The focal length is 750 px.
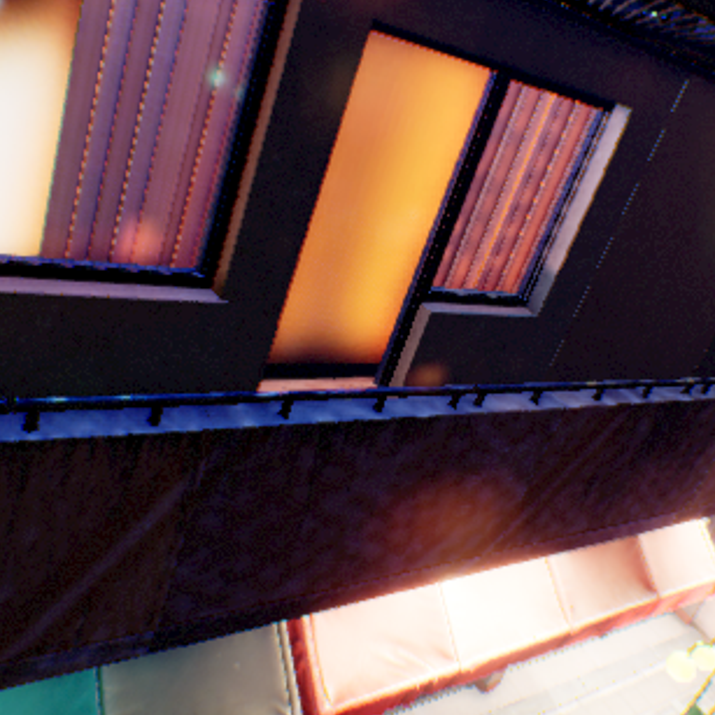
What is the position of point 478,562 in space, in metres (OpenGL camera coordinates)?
(0.74, -1.21, -4.46)

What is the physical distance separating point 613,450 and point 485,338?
134cm

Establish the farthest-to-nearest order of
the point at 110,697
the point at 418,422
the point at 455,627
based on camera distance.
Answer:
the point at 455,627
the point at 110,697
the point at 418,422

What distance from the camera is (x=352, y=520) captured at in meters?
3.58

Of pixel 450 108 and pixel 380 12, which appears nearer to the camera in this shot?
pixel 380 12

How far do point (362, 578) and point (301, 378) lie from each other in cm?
185

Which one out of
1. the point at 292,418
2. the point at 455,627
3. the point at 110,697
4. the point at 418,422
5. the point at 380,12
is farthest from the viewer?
the point at 455,627

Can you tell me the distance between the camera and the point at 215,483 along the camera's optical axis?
3014mm

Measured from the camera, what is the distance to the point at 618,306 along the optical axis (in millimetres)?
6031

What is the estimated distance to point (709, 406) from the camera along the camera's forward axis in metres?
4.83

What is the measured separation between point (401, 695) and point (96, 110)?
14.5ft

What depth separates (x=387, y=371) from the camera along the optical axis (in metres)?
5.33

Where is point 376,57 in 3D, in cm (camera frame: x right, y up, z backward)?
(12, 177, -427)

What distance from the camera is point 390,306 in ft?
17.8

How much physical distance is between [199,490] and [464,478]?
4.78 feet

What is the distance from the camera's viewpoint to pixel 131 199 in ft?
12.9

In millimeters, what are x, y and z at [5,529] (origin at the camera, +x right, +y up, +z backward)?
(-1172, -573, -2661)

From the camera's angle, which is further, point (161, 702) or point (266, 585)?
point (161, 702)

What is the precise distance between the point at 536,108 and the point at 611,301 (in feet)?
6.00

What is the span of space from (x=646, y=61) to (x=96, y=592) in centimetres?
440

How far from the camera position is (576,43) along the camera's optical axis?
4332mm

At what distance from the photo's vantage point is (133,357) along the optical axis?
162 inches

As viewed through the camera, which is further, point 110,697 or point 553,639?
point 553,639
